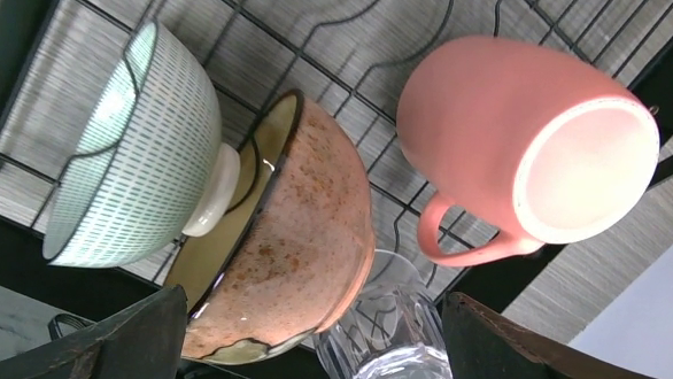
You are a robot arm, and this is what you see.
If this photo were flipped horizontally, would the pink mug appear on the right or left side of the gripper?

left

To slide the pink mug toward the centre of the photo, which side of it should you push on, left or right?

right

